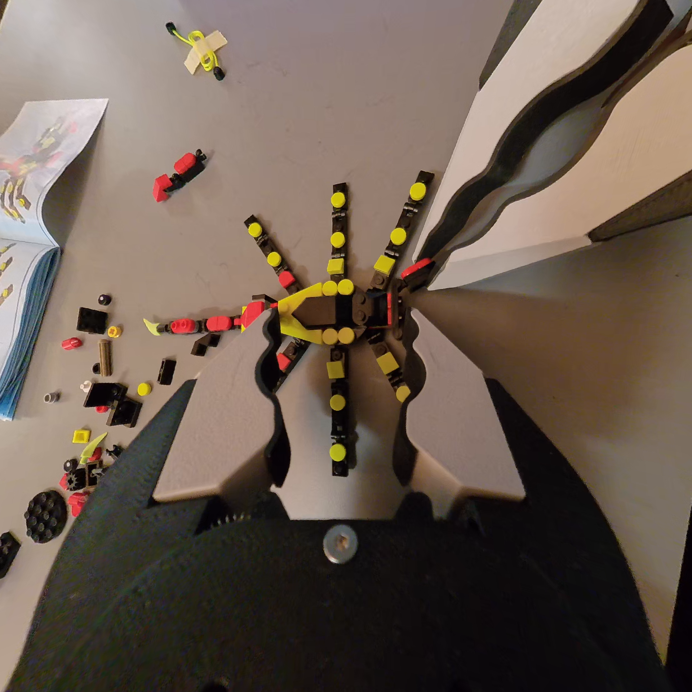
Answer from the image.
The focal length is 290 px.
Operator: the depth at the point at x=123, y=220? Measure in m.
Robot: Around 0.212m
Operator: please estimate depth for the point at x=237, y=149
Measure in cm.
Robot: Around 19.4cm
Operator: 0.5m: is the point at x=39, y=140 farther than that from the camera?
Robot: Nope
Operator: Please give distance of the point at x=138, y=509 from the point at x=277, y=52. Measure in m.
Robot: Around 0.269m
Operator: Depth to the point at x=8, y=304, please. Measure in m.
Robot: Around 0.213m
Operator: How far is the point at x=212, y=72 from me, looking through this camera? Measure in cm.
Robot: Around 20.8cm
